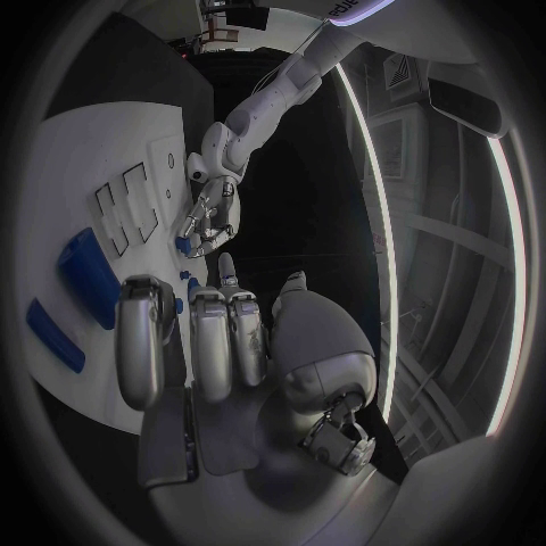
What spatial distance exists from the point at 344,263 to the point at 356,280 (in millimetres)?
144

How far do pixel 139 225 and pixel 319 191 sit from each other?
3.498 feet

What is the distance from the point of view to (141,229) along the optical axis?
0.132 metres

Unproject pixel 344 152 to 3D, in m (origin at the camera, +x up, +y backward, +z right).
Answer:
(0.807, -1.043, 0.630)

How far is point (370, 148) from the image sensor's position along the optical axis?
134.5cm

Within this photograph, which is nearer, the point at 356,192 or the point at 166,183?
the point at 166,183

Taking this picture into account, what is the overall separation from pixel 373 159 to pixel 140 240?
208.2 centimetres

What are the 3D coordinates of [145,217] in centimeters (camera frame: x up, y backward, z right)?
(5.1, -13.9, -14.4)

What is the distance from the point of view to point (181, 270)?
282 millimetres

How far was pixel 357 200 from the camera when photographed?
40.85 inches

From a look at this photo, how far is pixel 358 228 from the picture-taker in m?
1.028

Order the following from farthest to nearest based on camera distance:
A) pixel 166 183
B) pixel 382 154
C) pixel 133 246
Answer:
pixel 382 154
pixel 166 183
pixel 133 246

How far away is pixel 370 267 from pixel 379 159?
73.73 inches

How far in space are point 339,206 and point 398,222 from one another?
1.603 m

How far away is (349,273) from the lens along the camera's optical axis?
1.004 meters

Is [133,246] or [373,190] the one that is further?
[373,190]

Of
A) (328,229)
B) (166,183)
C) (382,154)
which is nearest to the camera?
(166,183)

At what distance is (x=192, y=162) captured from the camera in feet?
0.868

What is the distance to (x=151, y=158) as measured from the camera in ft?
0.501

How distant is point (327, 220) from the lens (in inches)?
39.01

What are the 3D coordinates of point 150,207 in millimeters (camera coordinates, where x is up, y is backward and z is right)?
(65, -149, -146)

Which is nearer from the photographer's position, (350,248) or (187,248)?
(187,248)

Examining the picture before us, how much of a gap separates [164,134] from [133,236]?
6.47 inches
